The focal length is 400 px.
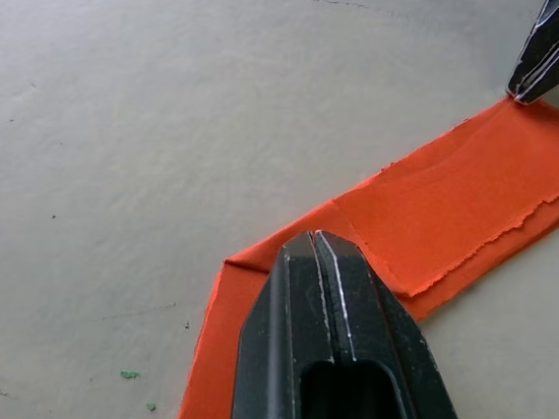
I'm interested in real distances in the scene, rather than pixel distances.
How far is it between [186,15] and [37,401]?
13.1 cm

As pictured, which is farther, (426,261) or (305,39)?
(305,39)

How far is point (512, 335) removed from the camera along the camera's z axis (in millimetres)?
99

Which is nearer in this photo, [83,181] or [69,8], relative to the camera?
[83,181]

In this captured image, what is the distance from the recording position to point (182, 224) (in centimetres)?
11.1

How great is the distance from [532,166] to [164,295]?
11.2cm

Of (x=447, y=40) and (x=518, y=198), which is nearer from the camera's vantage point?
(x=518, y=198)

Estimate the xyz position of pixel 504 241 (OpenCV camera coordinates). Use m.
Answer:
(0.061, 0.009, 0.108)

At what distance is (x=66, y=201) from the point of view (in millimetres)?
115

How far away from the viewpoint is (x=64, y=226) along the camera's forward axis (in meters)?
0.112

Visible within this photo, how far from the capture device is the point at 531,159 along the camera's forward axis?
0.392 feet

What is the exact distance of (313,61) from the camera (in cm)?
13.8

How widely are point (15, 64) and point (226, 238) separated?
0.334 ft

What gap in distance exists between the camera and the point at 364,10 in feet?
0.485

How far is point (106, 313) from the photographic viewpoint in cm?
10.0

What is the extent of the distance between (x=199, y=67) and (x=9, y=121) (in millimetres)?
63

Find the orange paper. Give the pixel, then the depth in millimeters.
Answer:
(467,199), 114 millimeters

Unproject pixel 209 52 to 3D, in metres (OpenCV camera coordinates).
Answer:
(-0.024, -0.054, 0.140)
